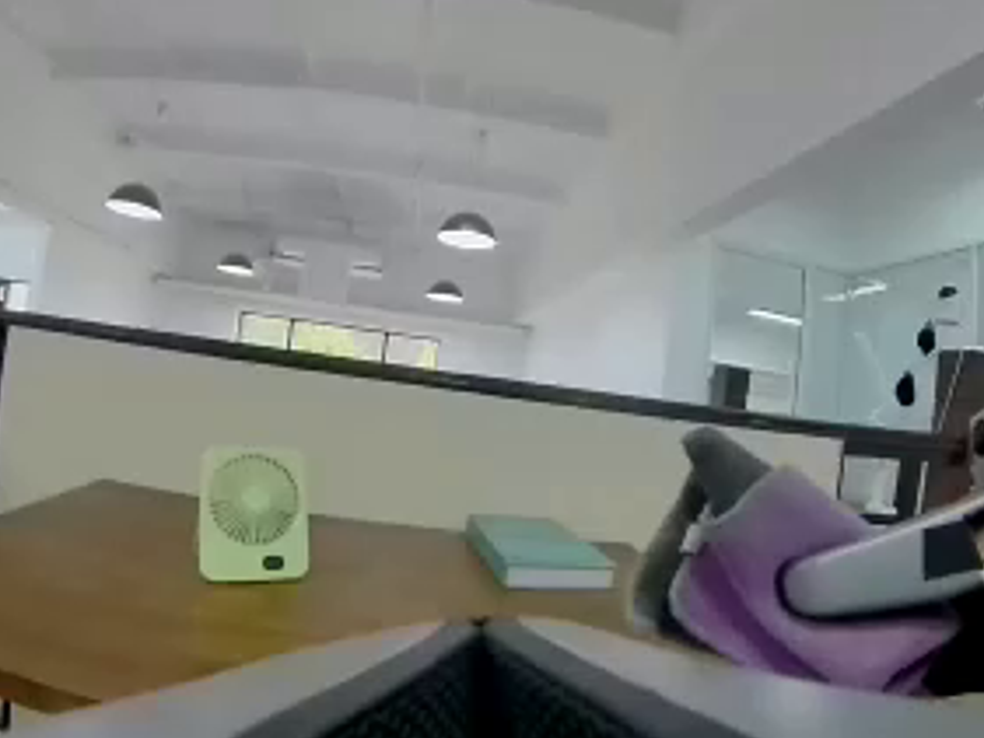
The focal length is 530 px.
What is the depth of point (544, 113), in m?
4.380
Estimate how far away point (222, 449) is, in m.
0.605
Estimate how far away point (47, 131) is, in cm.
380.3
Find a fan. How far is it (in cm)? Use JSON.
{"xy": [253, 519], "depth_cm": 59.8}
